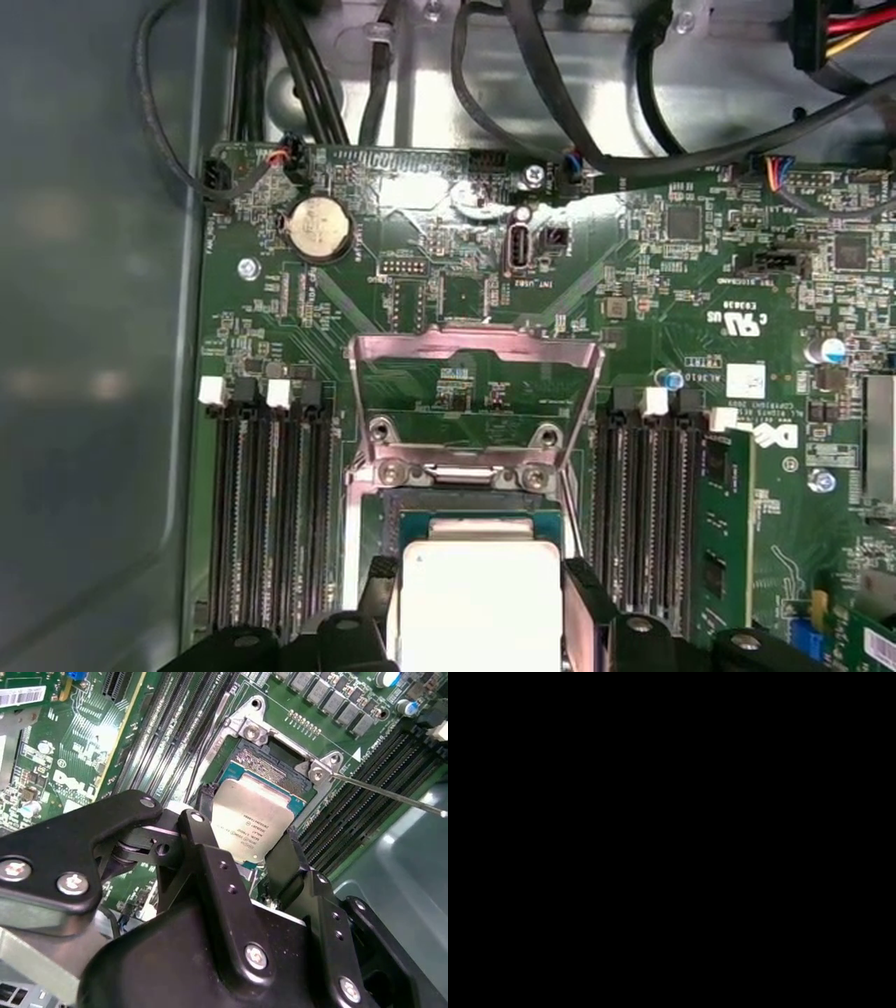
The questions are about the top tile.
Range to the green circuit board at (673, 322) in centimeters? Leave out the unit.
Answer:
18.6
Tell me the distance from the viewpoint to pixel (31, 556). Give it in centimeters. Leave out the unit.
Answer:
11.6
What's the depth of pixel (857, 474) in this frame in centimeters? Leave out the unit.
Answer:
18.5
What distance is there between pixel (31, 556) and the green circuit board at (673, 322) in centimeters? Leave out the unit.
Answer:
18.6
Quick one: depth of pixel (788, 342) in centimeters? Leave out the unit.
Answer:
18.6
